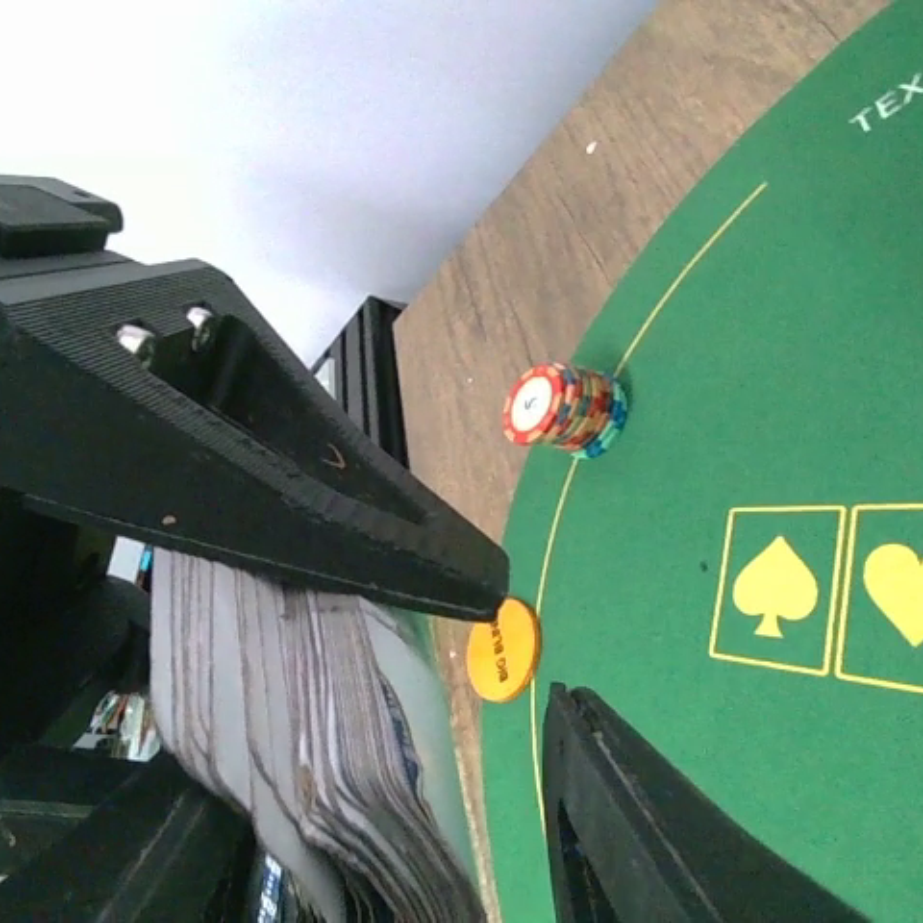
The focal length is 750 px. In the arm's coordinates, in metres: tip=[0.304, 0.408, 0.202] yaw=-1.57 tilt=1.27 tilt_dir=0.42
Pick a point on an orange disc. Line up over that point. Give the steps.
Orange disc: at (502, 648)
Spot straight below the gripper: (410, 732)
Offset right in the image ≈ -0.170 m, after correcting for the viewing angle (in raw pixels, the point is right of the landing spot)
Offset up in the image ≈ 0.110 m
Image right, in the arm's axes = (cos(yaw), sin(yaw)) = (cos(-1.57), sin(-1.57)) = (0.001, -1.000)
Image up, in the arm's axes = (-sin(yaw), cos(yaw)) = (1.000, 0.001)
Move = offset right × image right + offset up × image up = -0.170 × (0.001, -1.000) + 0.110 × (1.000, 0.001) = (0.110, 0.170) m
New position = tip + move = (0.304, 0.408) + (0.110, 0.170) = (0.414, 0.578) m
Length of the move = √(0.110² + 0.170²) = 0.202 m
Already lined up (within 0.02 m)? 0.202 ≥ 0.02, so no
